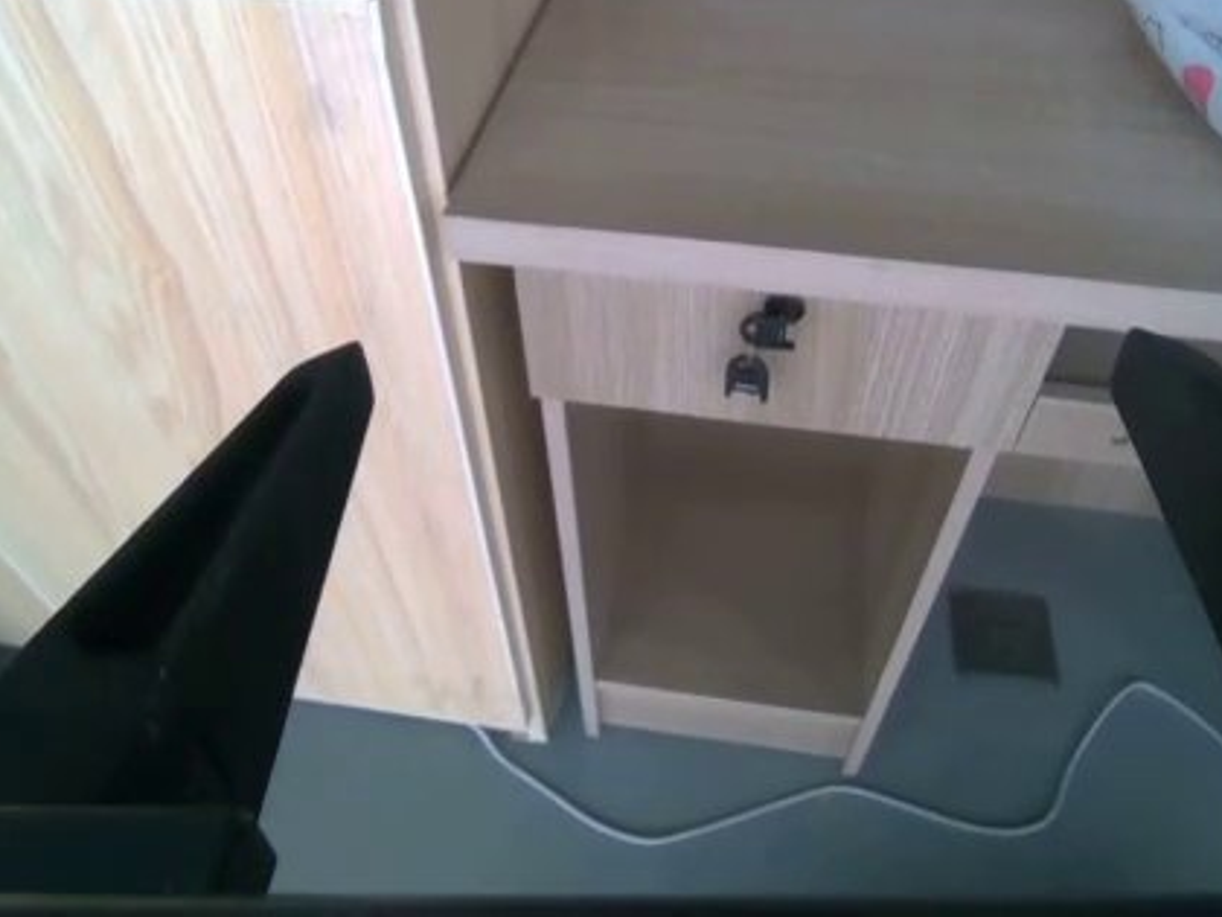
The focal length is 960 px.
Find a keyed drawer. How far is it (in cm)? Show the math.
Position in the image: (923, 376)
Edge pixels: (524, 333), (1036, 388)
Size in the image = sqrt((1036 - 524)**2 + (388 - 333)**2) = 515 px
Physical size ~ 27.6 cm
Distance from the camera = focal length * physical size / size in the image = 960 * 27.6 / 515 = 51.4 cm
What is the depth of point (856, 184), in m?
0.47
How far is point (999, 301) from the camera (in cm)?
44.4
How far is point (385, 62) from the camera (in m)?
0.40
